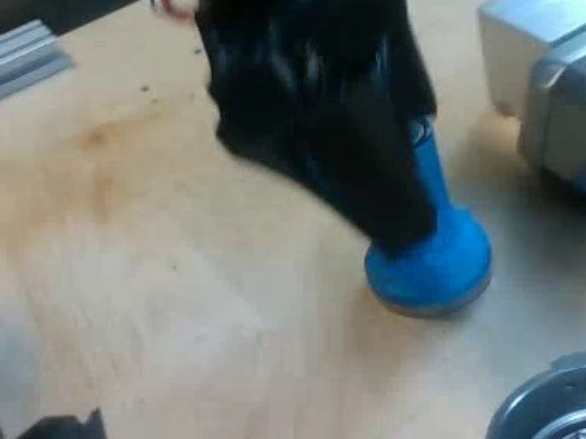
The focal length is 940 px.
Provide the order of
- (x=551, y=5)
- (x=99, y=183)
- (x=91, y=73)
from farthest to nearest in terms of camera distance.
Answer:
1. (x=91, y=73)
2. (x=99, y=183)
3. (x=551, y=5)

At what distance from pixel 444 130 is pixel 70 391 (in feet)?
0.68

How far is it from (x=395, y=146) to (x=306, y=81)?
3.8 centimetres

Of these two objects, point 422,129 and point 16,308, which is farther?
point 16,308

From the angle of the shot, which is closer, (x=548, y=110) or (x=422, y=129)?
(x=422, y=129)

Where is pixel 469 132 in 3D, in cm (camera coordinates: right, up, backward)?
(8.3, 4.1, -44.2)

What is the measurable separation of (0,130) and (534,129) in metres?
0.32

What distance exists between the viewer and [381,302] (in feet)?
1.21

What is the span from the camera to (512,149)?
42.3 cm

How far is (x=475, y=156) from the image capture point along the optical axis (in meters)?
0.43

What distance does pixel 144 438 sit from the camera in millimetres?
348

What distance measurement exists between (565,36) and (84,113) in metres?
0.28

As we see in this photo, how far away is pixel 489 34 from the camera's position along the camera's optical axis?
0.42 meters

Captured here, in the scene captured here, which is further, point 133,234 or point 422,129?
point 133,234

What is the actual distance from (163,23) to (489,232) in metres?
0.31

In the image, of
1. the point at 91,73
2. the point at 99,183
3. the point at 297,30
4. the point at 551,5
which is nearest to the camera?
the point at 297,30

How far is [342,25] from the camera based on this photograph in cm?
28.1

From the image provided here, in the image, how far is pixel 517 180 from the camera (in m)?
0.41

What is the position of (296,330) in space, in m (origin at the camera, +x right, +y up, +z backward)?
(0.001, -0.043, -0.370)

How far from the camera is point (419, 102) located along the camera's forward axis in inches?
14.24

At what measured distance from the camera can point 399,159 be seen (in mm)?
287

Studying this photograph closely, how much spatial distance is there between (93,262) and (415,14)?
9.29 inches

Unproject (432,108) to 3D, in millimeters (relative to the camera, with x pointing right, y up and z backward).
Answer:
(54, 43, -367)
